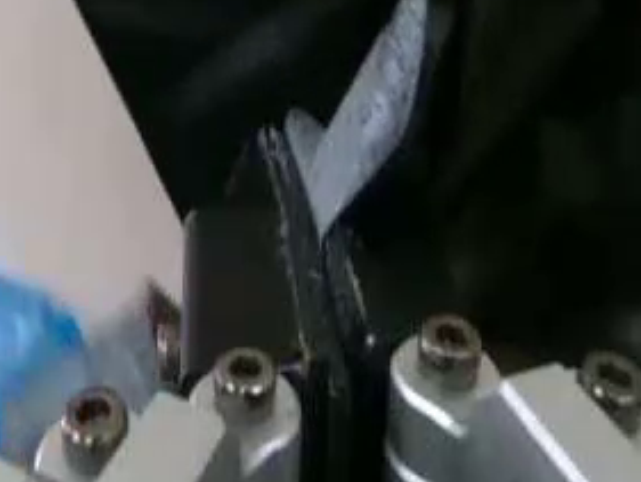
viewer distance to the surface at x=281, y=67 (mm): 403
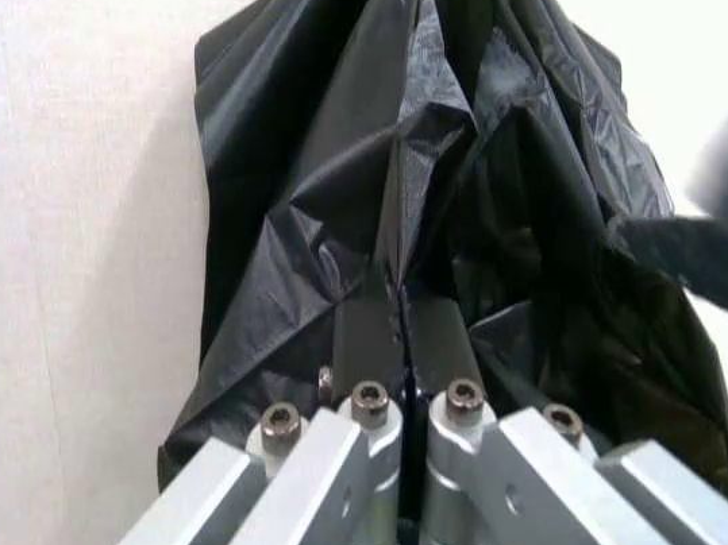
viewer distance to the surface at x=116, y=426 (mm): 265
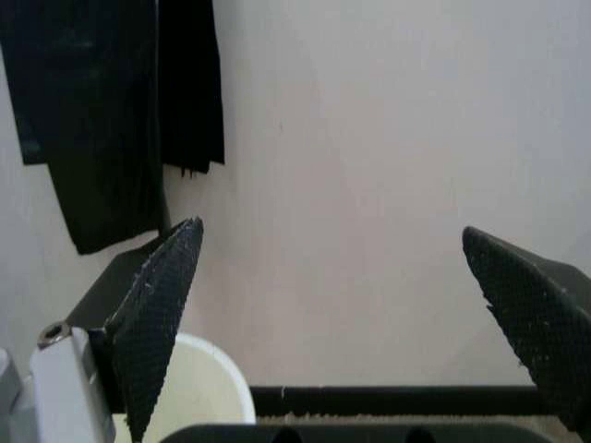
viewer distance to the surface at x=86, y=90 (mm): 409
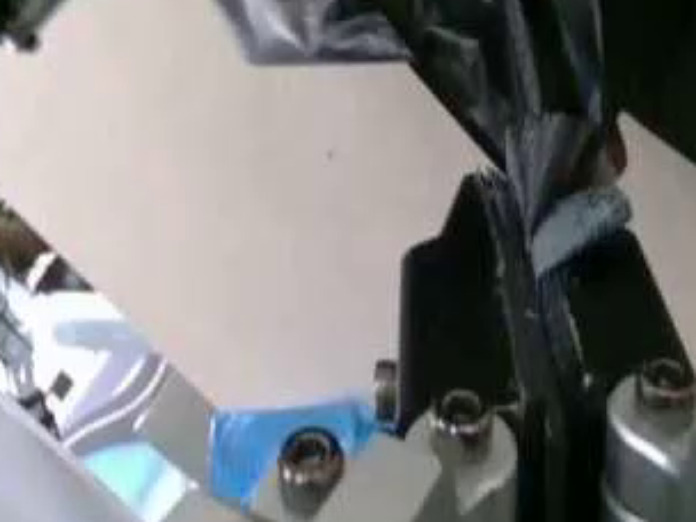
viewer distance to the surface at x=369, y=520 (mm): 74
